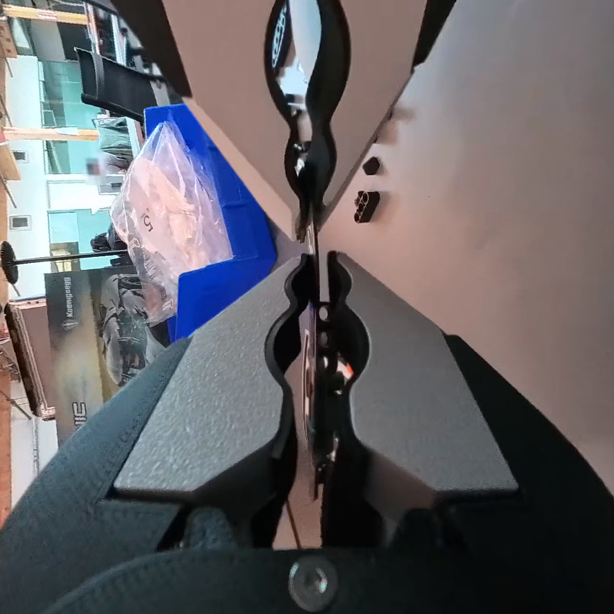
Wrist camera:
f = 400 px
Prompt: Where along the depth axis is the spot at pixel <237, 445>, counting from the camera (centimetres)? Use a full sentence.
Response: Seen from the camera, the spot at pixel <237, 445> lies at a depth of 7.1 cm.

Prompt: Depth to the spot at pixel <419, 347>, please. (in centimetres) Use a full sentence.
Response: The picture puts the spot at pixel <419, 347> at a depth of 9.1 cm.

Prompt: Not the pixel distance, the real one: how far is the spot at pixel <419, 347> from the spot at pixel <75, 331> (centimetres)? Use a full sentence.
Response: The 3D distance between the spot at pixel <419, 347> and the spot at pixel <75, 331> comes to 62.5 cm.

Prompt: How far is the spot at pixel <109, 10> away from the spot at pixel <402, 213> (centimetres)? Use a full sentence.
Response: Between the spot at pixel <109, 10> and the spot at pixel <402, 213>, the distance is 314.5 cm.

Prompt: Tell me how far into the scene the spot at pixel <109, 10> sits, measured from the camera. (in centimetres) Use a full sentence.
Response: The spot at pixel <109, 10> is at a depth of 249.5 cm.

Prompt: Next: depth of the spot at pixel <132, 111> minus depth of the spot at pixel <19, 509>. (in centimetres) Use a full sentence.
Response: The additional distance from the camera to the spot at pixel <132, 111>, beyond the spot at pixel <19, 509>, is 198.6 cm.

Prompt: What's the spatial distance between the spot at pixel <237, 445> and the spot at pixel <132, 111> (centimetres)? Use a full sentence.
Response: The Euclidean distance from the spot at pixel <237, 445> to the spot at pixel <132, 111> measures 238.4 cm.

